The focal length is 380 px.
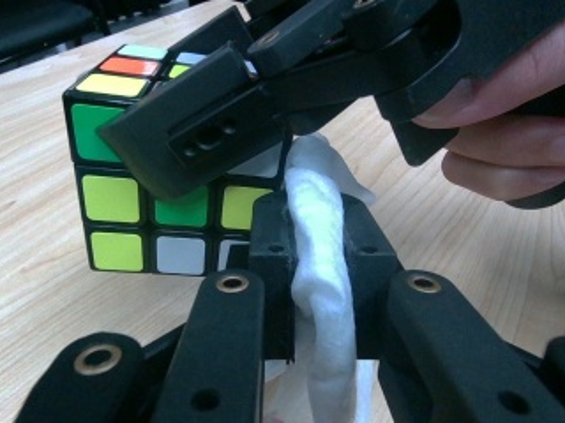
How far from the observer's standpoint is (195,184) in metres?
0.079

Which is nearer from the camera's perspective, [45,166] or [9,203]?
[9,203]

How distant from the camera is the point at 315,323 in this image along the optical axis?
0.090 meters

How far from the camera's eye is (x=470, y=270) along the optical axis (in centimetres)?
20.5

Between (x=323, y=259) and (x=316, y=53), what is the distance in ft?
0.153

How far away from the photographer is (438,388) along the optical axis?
0.063 metres

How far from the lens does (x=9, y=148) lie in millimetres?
276

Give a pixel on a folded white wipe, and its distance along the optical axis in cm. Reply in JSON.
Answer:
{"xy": [320, 265], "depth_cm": 9.0}

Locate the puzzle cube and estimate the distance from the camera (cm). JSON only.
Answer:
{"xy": [152, 203], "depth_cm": 8.8}

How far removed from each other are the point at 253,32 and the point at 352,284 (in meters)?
0.086

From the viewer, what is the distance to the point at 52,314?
7.12 inches

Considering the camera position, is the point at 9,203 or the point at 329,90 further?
the point at 9,203

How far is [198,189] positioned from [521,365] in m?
0.070

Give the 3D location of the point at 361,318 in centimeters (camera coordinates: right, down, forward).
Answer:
(1.9, 2.6, 9.3)

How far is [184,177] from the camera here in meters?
0.078

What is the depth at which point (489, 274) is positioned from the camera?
0.203 metres

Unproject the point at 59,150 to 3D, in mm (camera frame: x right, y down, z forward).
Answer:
(-164, -45, 275)

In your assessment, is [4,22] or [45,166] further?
[4,22]

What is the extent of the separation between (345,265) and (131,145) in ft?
0.180
